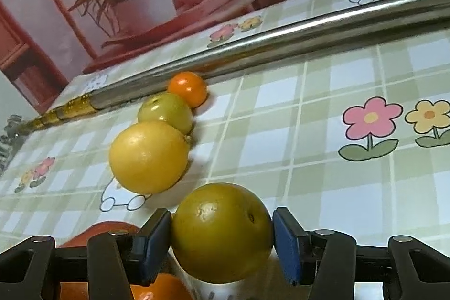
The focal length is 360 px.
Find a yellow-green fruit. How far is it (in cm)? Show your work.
Location: (165, 106)
Edges: (142, 103), (192, 118)
Size in pixels = √((192 − 142)² + (118 − 103)²) = 52 px
Real size ≈ 4.6 cm
Depth = focal length × real size / size in pixels = 360 × 4.6 / 52 = 31.8 cm
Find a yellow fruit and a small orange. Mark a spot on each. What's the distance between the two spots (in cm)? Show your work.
Yellow fruit: pixel (220, 224), depth ≈ 12.4 cm
Small orange: pixel (189, 86), depth ≈ 33.6 cm
Difference in the image plane ≈ 8.3 cm
Depth difference = 33.6 − 12.4 = 21.2 cm
Total distance = √(difference in the image plane² + depth difference²) = √(8.3² + 21.2²) = 22.8 cm
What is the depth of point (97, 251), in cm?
8.6
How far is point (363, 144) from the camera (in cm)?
21.5
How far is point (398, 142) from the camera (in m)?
0.201
